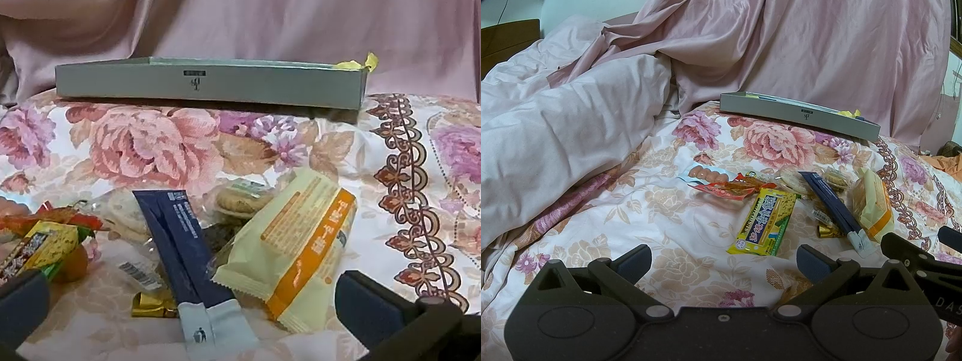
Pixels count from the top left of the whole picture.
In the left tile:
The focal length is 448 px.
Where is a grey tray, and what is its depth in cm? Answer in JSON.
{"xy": [211, 82], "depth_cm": 43.4}
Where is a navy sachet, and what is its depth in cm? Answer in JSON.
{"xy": [187, 260], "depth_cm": 28.5}
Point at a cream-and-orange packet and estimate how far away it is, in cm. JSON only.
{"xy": [299, 247], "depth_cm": 25.7}
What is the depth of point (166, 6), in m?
0.72
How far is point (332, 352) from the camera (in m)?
0.23
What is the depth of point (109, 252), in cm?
34.0
